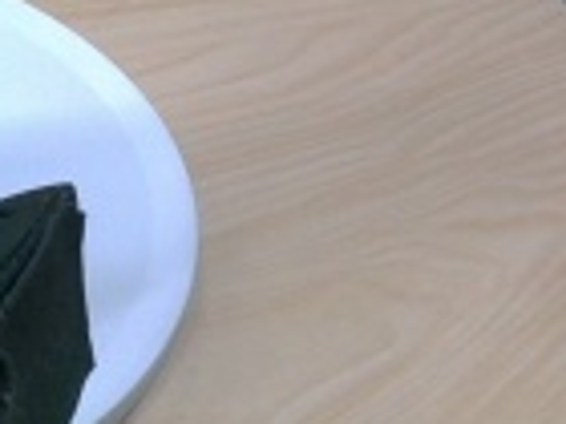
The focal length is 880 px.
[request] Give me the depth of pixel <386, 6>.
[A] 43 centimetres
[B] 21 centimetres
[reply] A
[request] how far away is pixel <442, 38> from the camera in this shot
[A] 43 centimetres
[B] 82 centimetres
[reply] A
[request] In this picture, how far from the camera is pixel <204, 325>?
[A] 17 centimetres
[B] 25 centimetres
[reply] B
